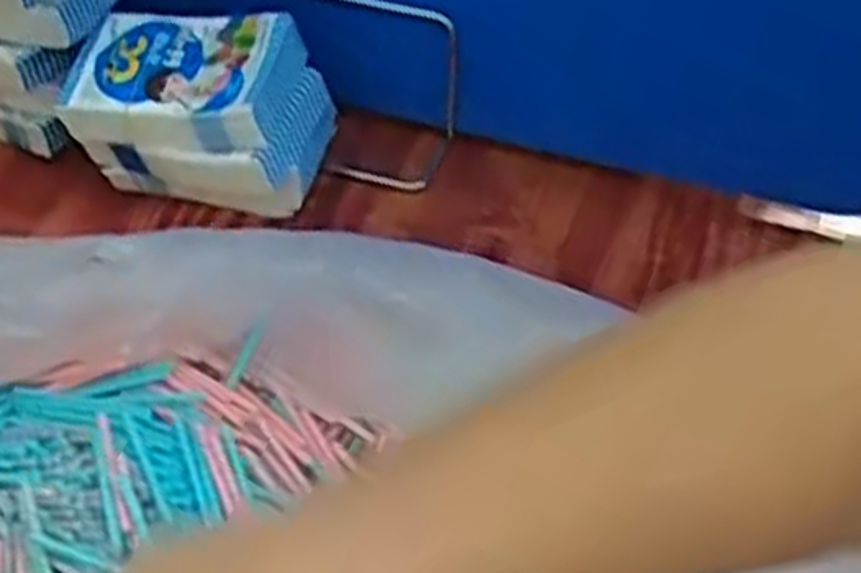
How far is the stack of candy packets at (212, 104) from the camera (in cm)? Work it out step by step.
Endpoints: (56, 113), (336, 113)
Real size ~ 14.2 cm
Size in pixels = 336 - 56 = 280 px
Focal length ~ 1200 px
Distance = focal length * real size / size in pixels = 1200 * 14.2 / 280 = 60.9 cm
